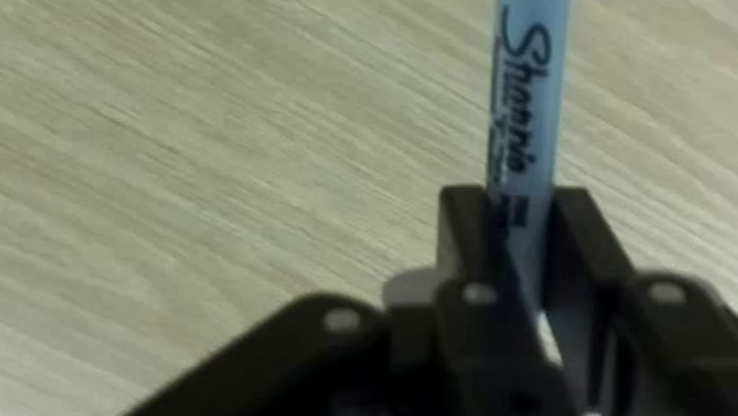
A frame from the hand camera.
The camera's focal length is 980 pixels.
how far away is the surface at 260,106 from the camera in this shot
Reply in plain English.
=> I'd say 0.373 metres.
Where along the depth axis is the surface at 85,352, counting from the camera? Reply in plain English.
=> It's roughly 0.413 metres from the lens.
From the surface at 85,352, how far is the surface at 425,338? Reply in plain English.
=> Estimated: 0.315 metres.
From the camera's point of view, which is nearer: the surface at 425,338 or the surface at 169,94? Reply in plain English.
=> The surface at 425,338 is in front.
